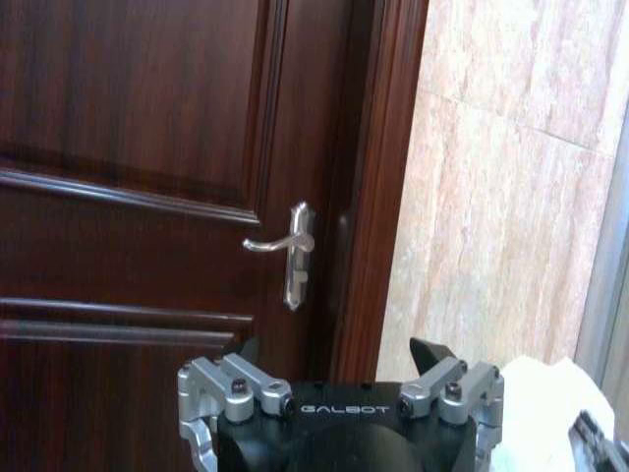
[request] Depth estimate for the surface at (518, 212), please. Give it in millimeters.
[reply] about 588 mm
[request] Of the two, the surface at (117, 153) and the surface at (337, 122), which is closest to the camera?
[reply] the surface at (117, 153)
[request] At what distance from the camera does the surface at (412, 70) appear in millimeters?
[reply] about 471 mm
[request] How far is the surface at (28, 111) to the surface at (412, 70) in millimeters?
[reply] about 542 mm
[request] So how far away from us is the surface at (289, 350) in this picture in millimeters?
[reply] about 582 mm
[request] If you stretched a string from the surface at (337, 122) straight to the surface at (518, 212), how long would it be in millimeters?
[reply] about 358 mm
